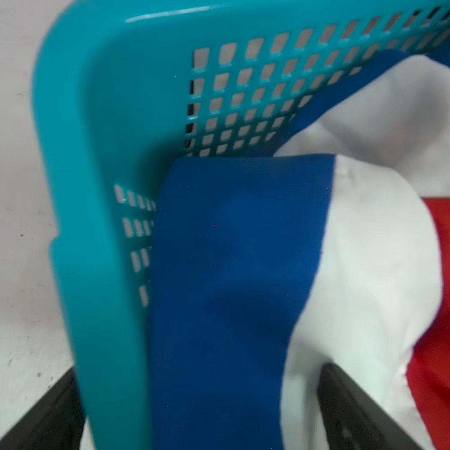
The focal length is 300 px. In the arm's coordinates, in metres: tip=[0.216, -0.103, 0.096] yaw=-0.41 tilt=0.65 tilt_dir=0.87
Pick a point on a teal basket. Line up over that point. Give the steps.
Teal basket: at (184, 62)
Spot straight below the gripper: (171, 327)
Gap right in the image: about -0.008 m, after correcting for the viewing angle (in raw pixels, the point is right of the landing spot)
Gap up in the image: about 0.099 m
Image right, in the arm's axes = (cos(yaw), sin(yaw)) = (cos(-0.41), sin(-0.41)) = (0.917, -0.399)
Image up, in the arm's axes = (-sin(yaw), cos(yaw)) = (0.399, 0.917)
Move = gap right * image right + gap up * image up = -0.008 * (0.917, -0.399) + 0.099 * (0.399, 0.917) = (0.032, 0.094) m
Goal = tip + move = (0.216, -0.103) + (0.032, 0.094) = (0.248, -0.009) m
Distance to move = sqrt(0.032^2 + 0.094^2) = 0.099 m
Already lined up (within 0.02 m)? 0.099 >= 0.02, so no
